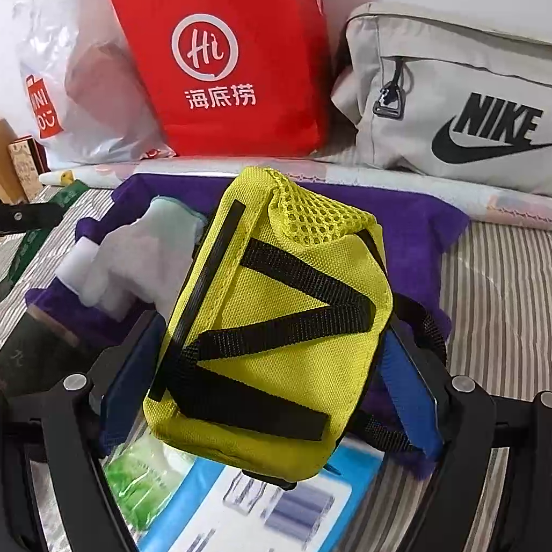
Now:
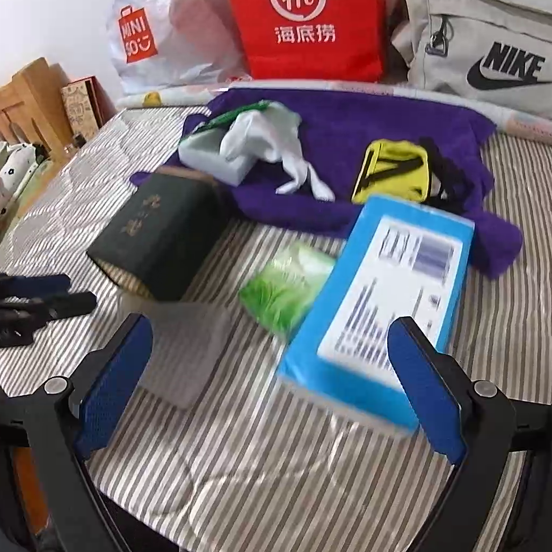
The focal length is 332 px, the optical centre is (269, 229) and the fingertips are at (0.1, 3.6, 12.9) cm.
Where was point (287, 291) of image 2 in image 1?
[143, 488]
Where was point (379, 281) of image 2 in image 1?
[218, 532]
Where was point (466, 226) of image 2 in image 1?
[367, 461]
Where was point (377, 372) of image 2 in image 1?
out of view
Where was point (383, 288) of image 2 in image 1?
[221, 541]
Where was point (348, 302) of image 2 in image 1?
[177, 549]
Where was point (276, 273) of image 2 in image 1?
[135, 461]
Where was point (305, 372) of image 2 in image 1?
out of view
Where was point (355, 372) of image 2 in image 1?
out of view
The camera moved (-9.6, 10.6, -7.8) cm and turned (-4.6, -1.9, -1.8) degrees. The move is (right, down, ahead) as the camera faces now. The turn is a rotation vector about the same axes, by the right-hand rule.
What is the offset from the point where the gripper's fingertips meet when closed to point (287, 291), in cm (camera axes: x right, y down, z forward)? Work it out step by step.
Match in image 1: (143, 488)
Lens distortion: too large to triangulate
Estimated depth ≈ 25.1 cm
Right of the camera = (x − centre x) × depth ÷ focal length = (287 − 269) × 25.1 ÷ 332 = 1.4 cm
Down from the camera = (y − centre y) × depth ÷ focal length = (291 − 229) × 25.1 ÷ 332 = 4.7 cm
From the fingertips = (right, down, depth) − fingertips = (1.4, 4.7, 25.1) − (0.1, 3.6, 12.9) = (1.3, 1.1, 12.2) cm
Between the fingers? no
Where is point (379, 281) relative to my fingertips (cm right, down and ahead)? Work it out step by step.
Match in image 1: (218, 532)
Lens distortion: too large to triangulate
Estimated depth ≈ 20.1 cm
Right of the camera ≈ 7.0 cm
Down from the camera ≈ 3.3 cm
From the fingertips = (right, down, depth) − fingertips = (7.0, 3.3, 20.1) − (0.1, 3.6, 12.9) = (6.9, -0.3, 7.2) cm
Between the fingers? no
